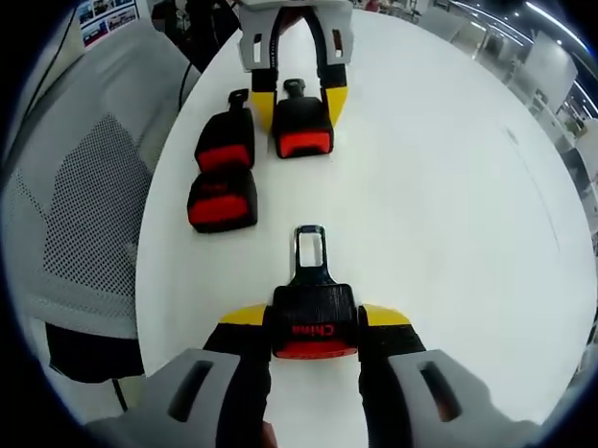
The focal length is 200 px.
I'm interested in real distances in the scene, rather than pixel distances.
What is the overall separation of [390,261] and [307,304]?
75 mm

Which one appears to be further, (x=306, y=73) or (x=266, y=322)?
(x=306, y=73)

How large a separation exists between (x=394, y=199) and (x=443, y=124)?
0.662 ft

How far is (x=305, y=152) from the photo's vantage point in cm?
17.8

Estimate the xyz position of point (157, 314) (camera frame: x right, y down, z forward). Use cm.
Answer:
(-11.7, 7.4, 12.6)

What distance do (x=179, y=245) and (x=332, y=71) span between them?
0.663 feet

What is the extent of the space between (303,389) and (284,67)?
1.369 ft

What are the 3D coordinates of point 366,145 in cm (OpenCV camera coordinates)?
(7.2, -8.5, 20.0)

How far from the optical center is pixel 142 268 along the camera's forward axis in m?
0.142

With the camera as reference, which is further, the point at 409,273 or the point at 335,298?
the point at 409,273

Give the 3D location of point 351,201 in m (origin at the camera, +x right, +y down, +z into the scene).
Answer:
(0.045, -0.019, 0.168)

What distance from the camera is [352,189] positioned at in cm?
17.4

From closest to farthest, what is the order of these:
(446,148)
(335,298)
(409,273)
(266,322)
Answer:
1. (266,322)
2. (335,298)
3. (409,273)
4. (446,148)

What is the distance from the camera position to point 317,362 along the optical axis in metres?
0.114

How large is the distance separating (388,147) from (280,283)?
0.180 meters

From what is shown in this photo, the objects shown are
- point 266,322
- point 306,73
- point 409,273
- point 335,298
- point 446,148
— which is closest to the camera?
point 266,322

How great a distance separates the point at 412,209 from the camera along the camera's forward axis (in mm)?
165

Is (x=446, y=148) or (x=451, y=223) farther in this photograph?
(x=446, y=148)

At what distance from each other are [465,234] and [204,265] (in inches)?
9.46

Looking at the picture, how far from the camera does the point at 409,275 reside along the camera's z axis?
5.50 inches

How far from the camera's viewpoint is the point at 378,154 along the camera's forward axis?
0.635 feet

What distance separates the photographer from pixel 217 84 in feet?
0.875

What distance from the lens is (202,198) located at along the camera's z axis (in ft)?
0.443
